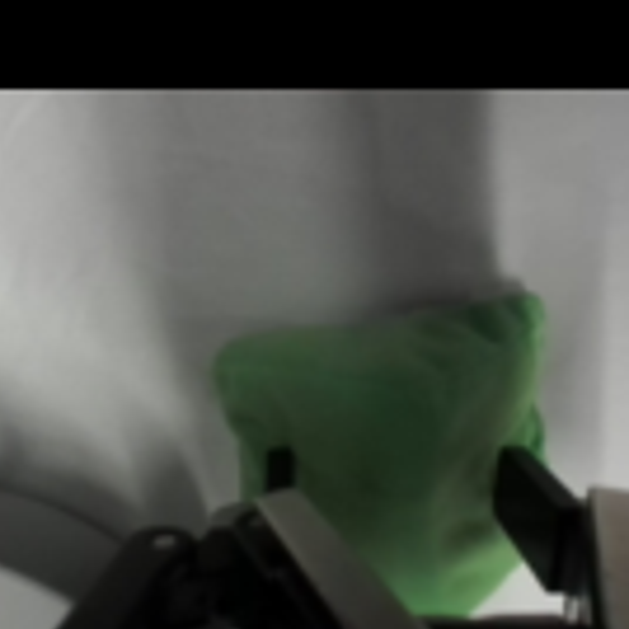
Give me the range from the camera to the green triangle at <391, 443>. A rough figure will do. Tell me briefly.
=> The range from the camera to the green triangle at <391, 443> is 13 centimetres.
What distance separates pixel <161, 438> from the camera? A rough figure will do. Tell me briefly.
=> From where the picture was taken, pixel <161, 438> is about 17 centimetres away.
Is pixel <265, 251> nearer to the camera than pixel <485, 509>, or the other way round? Tell me briefly.
=> The nearer to the camera, of pixel <485, 509> and pixel <265, 251>, is pixel <485, 509>.
What distance is there between the green triangle at <391, 443> and pixel <570, 241>? A rough figure will do. Tell me briefly.
=> The vector from the green triangle at <391, 443> to pixel <570, 241> has a length of 9 centimetres.
camera to pixel <11, 415> distance pls
A rough figure will do. Tell me briefly.
=> From where the picture was taken, pixel <11, 415> is about 17 centimetres away.
For this image, determine the depth of pixel <105, 208>. A rough figure will do. Tell me briefly.
=> Seen from the camera, pixel <105, 208> lies at a depth of 16 centimetres.
